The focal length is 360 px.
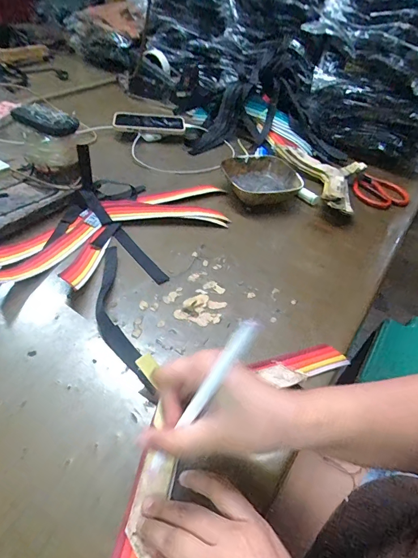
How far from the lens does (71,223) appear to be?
1.783 ft

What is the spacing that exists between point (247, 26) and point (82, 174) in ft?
1.821

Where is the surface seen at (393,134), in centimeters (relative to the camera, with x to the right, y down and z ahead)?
(38.1, -29.7, 74.9)

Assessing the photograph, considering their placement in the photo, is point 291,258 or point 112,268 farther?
point 291,258

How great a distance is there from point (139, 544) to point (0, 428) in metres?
0.156

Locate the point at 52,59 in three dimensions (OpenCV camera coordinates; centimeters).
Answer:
(-50.1, -70.1, 116.2)

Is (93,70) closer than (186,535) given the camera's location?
No

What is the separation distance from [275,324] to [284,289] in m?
0.066

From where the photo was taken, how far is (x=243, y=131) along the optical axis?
2.690 ft

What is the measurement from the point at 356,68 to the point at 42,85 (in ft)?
2.687

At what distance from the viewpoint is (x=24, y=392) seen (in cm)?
34.8

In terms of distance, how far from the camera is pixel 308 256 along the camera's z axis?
1.806ft

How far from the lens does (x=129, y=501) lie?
0.954 feet

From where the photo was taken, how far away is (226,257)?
0.523 m

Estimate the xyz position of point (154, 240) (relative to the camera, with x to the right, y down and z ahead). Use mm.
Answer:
(-79, -56, 530)

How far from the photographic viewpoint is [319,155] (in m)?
0.781

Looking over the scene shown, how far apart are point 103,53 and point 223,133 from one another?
1.972 feet

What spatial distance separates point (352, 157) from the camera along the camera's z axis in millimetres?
824

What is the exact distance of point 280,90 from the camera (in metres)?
0.791

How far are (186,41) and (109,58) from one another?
0.300 meters

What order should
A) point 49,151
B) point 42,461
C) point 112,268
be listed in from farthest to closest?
point 49,151 → point 112,268 → point 42,461

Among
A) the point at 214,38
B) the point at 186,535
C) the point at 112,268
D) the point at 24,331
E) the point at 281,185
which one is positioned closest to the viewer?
the point at 186,535

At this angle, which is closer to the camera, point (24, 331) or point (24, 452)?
point (24, 452)
